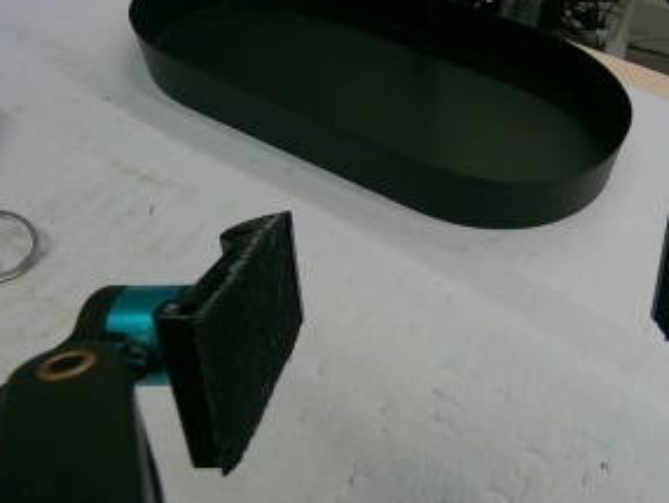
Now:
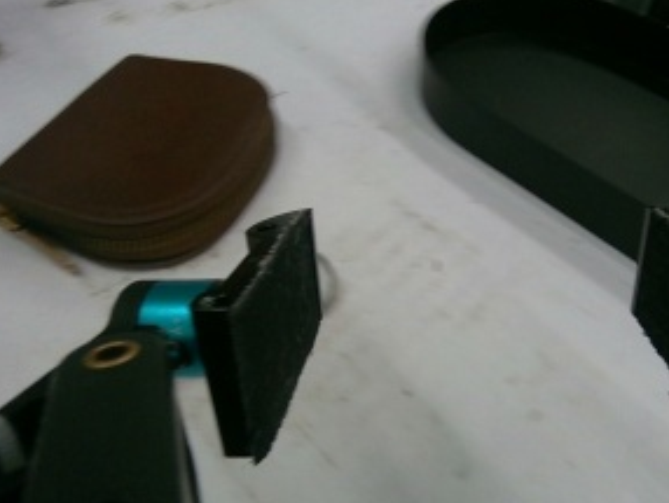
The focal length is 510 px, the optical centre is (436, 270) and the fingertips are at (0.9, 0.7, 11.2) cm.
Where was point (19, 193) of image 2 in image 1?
out of view
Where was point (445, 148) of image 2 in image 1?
[171, 109]
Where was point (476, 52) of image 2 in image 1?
[212, 22]
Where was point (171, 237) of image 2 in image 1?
out of view
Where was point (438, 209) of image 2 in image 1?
[157, 162]
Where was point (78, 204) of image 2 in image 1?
out of view
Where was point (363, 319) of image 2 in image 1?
[72, 266]
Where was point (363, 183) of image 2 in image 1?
[82, 150]
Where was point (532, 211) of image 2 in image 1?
[251, 152]
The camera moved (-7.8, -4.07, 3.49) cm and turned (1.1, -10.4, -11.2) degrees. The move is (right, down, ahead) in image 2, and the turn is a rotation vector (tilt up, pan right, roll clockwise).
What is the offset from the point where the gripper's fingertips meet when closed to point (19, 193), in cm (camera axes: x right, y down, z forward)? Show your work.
In image 1: out of view, so can't triangulate
Depth by eye ~ 18.4 cm
Right of the camera ~ -15.2 cm
Down from the camera ~ -2.8 cm
From the fingertips = (right, down, depth) - fingertips = (-15.2, -2.8, 18.4) - (0.9, 0.7, 11.2) = (-16.1, -3.5, 7.2) cm
Is that point where the fingertips would close? no
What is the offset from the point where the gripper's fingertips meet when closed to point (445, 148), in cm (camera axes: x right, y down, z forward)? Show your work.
In image 1: (171, 109)
Lens distortion: small
With the camera's turn undone = (171, 109) rotated by (-1.1, 10.4, 11.2) degrees = (312, 94)
Shift in x = 312 - 445 = -133 px
Pixels from centre = 312 - 436 = -124 px
Depth = (focal length * move right - pixels from centre * move ahead) / shift = (510 * (-7.8) - (-124) * 3.49) / (-133) = (-3978 - (-432.76)) / (-133) = -3545.24 / (-133) = 26.7 cm
Right of the camera = (x - centre x) * depth / focal length = (445 - 436) * 26.7 / 510 = 0.5 cm
Down from the camera = (y - centre y) * depth / focal length = (148 - 270) * 26.7 / 510 = -6.4 cm
From the fingertips = (right, down, depth) - fingertips = (0.5, -6.4, 26.7) - (0.9, 0.7, 11.2) = (-0.4, -7.1, 15.5) cm
Is that point where the fingertips would close? no
